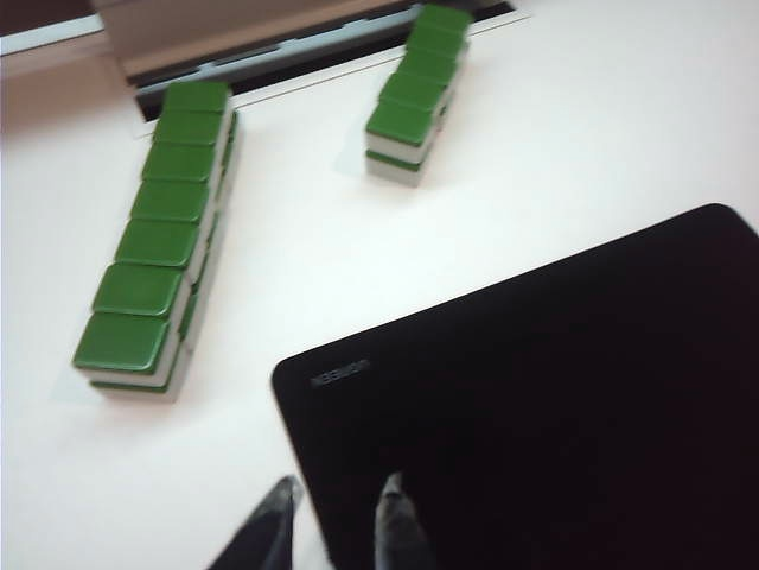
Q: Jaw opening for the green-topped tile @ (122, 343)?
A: Somewhere near 4.4 cm.
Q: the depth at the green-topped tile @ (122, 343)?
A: 28.8 cm from the camera.
